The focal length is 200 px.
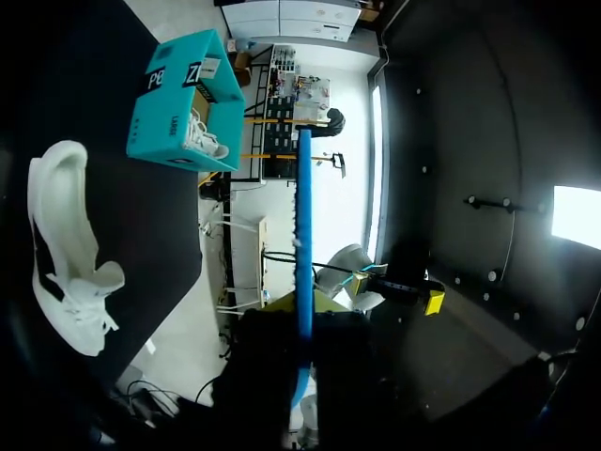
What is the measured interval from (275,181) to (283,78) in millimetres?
1809

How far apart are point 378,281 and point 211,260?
9.258 feet

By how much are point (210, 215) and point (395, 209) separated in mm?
2928

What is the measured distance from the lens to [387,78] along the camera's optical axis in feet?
9.113

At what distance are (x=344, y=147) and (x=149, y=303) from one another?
10.973 feet

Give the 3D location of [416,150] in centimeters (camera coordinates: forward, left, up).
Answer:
(297.4, -193.3, 120.6)

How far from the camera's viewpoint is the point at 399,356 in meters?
2.961

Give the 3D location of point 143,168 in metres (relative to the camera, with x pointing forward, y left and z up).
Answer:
(0.318, 0.367, 0.112)

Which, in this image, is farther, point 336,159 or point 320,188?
point 320,188

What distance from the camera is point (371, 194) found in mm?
3241

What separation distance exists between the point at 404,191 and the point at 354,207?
36.50 inches

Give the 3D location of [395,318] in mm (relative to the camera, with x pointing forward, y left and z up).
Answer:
(3322, -1775, -1991)

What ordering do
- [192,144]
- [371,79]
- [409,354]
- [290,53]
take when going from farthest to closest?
[371,79] → [409,354] → [290,53] → [192,144]

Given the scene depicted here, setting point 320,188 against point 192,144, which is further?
point 320,188

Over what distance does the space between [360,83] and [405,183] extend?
2.145m

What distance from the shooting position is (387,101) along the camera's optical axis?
112.65 inches

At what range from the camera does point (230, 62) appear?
2.171 meters

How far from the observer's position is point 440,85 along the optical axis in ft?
7.055

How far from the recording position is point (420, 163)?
300.4 cm

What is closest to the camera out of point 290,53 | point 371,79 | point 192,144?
point 192,144

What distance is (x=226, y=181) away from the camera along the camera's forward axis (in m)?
2.928

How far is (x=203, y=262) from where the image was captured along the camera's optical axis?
2302 mm
